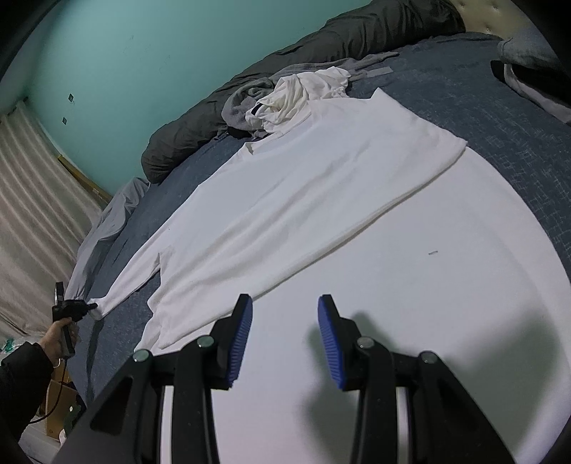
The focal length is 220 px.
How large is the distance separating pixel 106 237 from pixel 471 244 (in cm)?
141.9

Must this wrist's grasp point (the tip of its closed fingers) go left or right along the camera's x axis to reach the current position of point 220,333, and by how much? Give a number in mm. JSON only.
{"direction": "left", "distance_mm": 29}

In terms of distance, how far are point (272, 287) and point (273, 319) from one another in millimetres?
31

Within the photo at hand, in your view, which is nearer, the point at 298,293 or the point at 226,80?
the point at 298,293

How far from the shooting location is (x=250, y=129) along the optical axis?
537 millimetres

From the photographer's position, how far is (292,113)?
40.8 centimetres

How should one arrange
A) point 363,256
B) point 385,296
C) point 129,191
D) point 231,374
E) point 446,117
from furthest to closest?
point 129,191
point 446,117
point 363,256
point 385,296
point 231,374

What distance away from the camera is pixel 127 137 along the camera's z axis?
1.131m

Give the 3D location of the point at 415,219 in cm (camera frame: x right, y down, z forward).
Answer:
(10.0, -2.1, 14.9)

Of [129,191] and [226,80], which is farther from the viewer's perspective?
[129,191]

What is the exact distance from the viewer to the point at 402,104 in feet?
0.857

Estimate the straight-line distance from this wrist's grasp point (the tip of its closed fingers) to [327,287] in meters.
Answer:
0.046

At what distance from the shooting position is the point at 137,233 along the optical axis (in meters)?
0.715

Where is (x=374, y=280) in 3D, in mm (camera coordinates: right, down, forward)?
(62, 24, 144)

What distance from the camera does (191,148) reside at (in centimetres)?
91.2

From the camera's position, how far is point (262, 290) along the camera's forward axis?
0.198m

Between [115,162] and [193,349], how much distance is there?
6.406 feet

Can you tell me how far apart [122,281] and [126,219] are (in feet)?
2.795

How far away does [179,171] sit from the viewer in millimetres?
868

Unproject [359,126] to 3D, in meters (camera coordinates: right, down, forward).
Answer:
(0.106, -0.174, 0.274)

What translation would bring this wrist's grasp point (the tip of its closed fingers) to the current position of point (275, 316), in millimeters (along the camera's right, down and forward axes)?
(-10, 21, 45)

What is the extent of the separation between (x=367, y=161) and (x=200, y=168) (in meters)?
0.601

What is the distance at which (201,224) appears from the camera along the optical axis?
1.186 ft

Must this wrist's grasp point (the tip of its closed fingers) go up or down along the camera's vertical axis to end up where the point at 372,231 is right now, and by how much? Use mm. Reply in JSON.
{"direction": "up", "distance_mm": 48}

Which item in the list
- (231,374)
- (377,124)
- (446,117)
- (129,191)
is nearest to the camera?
(231,374)

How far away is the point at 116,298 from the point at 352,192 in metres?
0.603
